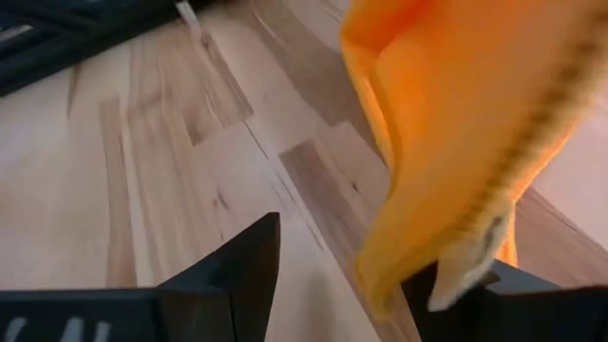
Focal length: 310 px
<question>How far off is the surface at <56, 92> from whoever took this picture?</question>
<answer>Estimated at 25.9 cm.</answer>
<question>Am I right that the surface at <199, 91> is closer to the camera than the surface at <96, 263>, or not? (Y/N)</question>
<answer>N</answer>
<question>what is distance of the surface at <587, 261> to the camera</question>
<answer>Close to 11.0 cm.</answer>
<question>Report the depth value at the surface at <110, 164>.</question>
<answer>That's 19.2 cm.</answer>
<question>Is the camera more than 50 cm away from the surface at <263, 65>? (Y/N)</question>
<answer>N</answer>
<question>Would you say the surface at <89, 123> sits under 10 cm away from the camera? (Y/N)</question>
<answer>N</answer>
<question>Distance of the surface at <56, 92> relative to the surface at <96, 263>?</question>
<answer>Looks like 19.0 cm.</answer>
